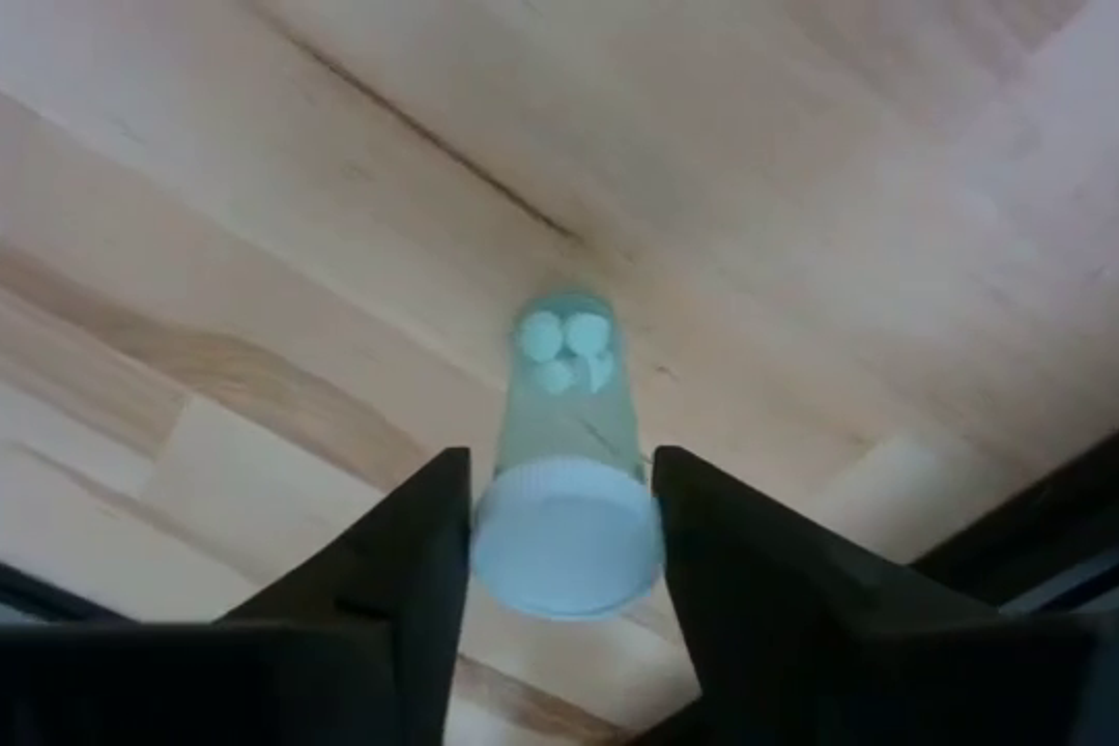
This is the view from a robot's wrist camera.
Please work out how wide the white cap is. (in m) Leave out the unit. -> 0.026
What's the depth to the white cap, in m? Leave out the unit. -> 0.095
